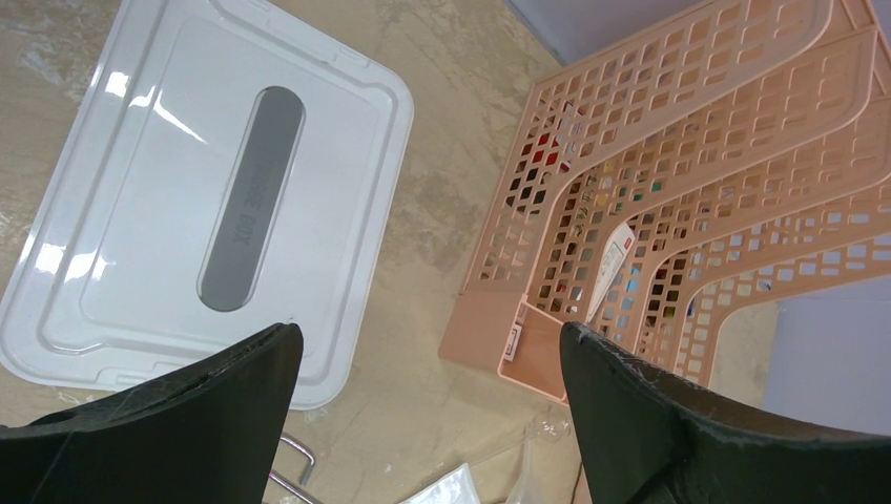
Query: In the picture, is moving to the white lid at (x=184, y=254) from the centre a move away from or towards the right edge?
A) towards
B) away from
Result: B
Query: Suppose the planner flips the frame vertically. Which side, left or right, holds the peach organizer at (x=787, y=51)?
A) right
B) left
Result: A
Query: Suppose the left side of the image were blacked out. Would the white lid at (x=184, y=254) be hidden?
A) yes
B) no
Result: A
